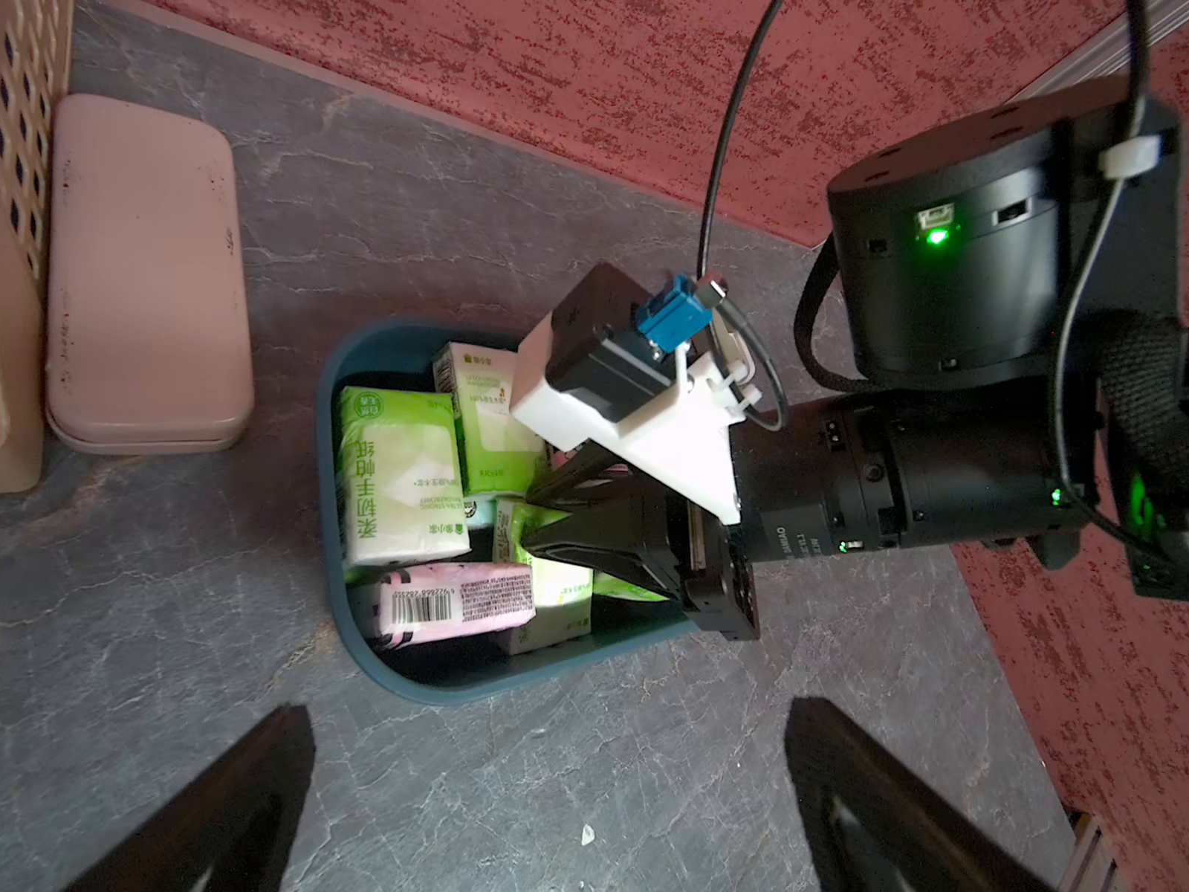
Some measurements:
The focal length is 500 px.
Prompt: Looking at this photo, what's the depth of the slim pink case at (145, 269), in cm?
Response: Estimated at 22.1 cm.

